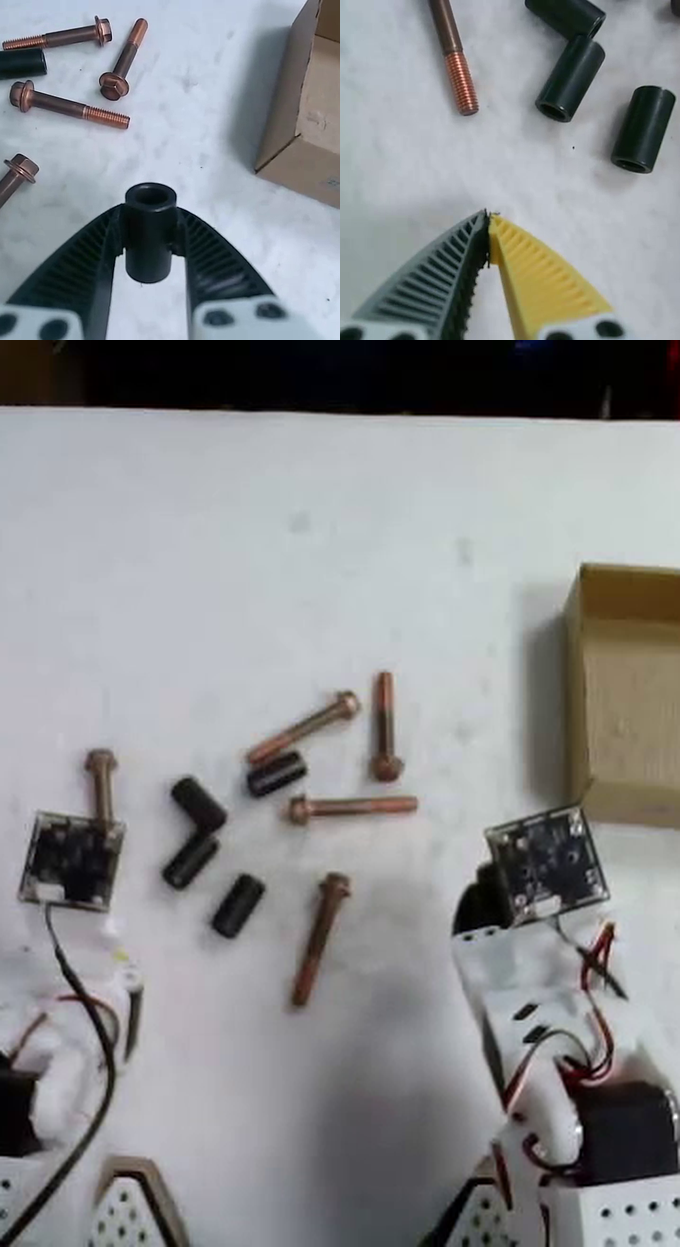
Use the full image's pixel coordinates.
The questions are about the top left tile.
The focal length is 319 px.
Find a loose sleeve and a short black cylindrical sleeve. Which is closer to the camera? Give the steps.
Loose sleeve: pixel (16, 63), depth ≈ 19.8 cm
Short black cylindrical sleeve: pixel (150, 241), depth ≈ 12.3 cm
Compare the depths: 12.3 < 19.8
Closer to the camera: short black cylindrical sleeve
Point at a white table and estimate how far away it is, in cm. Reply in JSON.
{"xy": [199, 142], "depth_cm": 20.7}
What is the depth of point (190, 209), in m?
0.19
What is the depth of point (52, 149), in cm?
19.3
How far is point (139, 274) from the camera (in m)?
0.13
